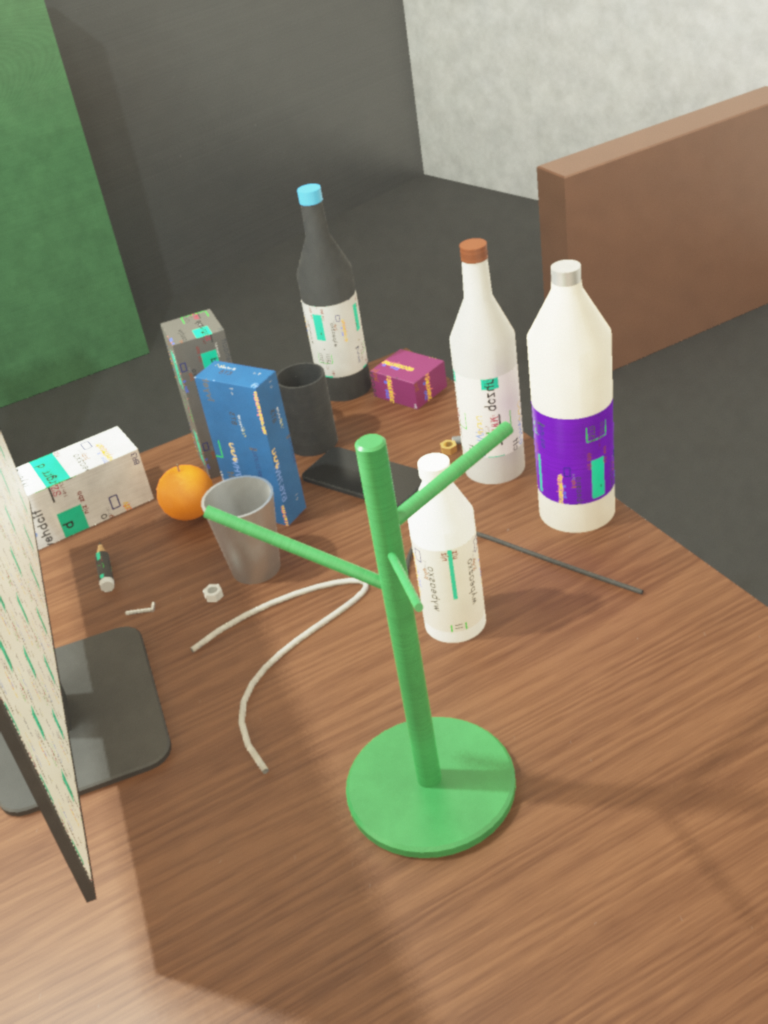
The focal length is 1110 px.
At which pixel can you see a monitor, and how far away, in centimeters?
[92, 692], 116.8 centimeters

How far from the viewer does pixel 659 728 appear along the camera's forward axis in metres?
1.036

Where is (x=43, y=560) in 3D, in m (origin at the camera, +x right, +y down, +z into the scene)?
(-0.424, 0.060, 1.387)

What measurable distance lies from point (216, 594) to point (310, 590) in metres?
0.108

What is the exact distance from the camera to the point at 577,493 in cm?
125.0

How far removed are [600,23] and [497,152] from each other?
729 mm

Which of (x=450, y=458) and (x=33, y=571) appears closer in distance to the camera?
(x=33, y=571)

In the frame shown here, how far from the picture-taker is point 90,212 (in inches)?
134.54

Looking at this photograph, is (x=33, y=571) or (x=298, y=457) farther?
(x=298, y=457)

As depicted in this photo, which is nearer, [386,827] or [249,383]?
[386,827]

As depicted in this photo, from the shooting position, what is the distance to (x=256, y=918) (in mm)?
934

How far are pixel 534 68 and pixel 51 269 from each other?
6.157ft

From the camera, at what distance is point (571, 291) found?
1.135 meters

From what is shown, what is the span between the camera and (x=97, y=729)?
1124 mm

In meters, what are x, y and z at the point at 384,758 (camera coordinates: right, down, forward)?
(0.000, 0.229, 1.036)

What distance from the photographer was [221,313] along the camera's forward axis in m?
3.909

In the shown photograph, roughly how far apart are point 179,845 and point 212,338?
636 mm

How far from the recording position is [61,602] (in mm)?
1314
